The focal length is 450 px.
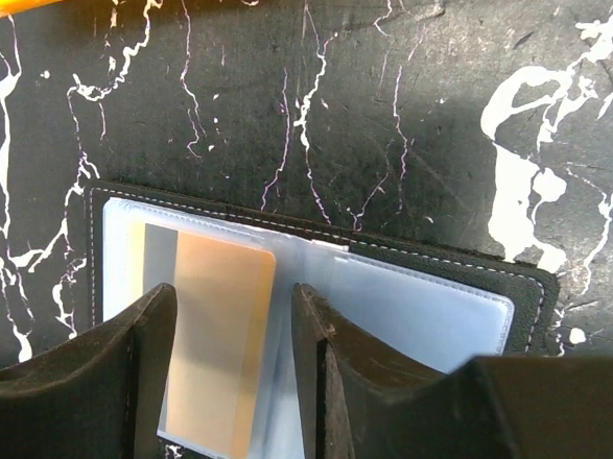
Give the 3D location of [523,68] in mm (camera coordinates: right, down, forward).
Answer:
(55, -41, 124)

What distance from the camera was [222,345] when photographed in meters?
0.16

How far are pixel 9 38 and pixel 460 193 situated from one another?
0.575 ft

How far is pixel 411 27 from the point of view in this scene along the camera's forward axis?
0.13m

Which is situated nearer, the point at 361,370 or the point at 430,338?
the point at 361,370

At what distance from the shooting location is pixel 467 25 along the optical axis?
0.409 feet

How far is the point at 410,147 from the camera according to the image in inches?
5.33

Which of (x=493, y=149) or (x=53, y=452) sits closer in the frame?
(x=53, y=452)

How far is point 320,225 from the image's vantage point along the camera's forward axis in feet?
0.48

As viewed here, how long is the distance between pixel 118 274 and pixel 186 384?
49 mm

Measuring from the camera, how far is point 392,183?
0.456ft

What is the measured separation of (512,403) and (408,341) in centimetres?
11.3

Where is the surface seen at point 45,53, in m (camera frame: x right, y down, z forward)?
(-0.100, -0.067, 0.163)

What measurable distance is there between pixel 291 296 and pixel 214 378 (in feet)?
0.16

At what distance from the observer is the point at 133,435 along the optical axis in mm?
94

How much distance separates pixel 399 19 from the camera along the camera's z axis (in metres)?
0.13

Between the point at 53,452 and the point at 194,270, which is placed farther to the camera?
the point at 194,270

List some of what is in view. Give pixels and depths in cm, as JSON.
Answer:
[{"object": "card holder", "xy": [427, 314], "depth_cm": 14.1}, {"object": "tan-brown credit card", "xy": [220, 330], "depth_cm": 15.8}]
